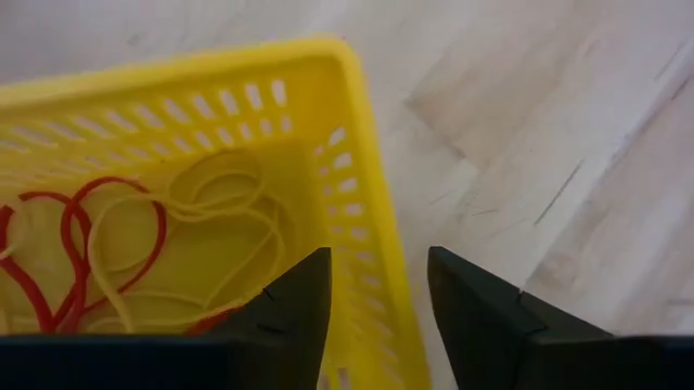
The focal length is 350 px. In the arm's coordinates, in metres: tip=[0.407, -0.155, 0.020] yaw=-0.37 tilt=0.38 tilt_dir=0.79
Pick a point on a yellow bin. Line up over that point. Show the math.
Yellow bin: pixel (358, 217)
Going straight down, the gripper lands at: (382, 259)
Offset right in the image ≈ -0.008 m
Offset up in the image ≈ 0.013 m
Image right, in the arm's axes = (cos(yaw), sin(yaw)) = (cos(-0.37), sin(-0.37)) = (0.932, -0.362)
Image up, in the arm's axes = (-sin(yaw), cos(yaw)) = (0.362, 0.932)
Move = offset right * image right + offset up * image up = -0.008 * (0.932, -0.362) + 0.013 * (0.362, 0.932) = (-0.003, 0.015) m
Target = tip + move = (0.407, -0.155) + (-0.003, 0.015) = (0.404, -0.140) m
Length of the move = sqrt((-0.003)^2 + 0.015^2) = 0.015 m
Lined up before moving (within 0.02 m)? 0.015 < 0.02, so yes
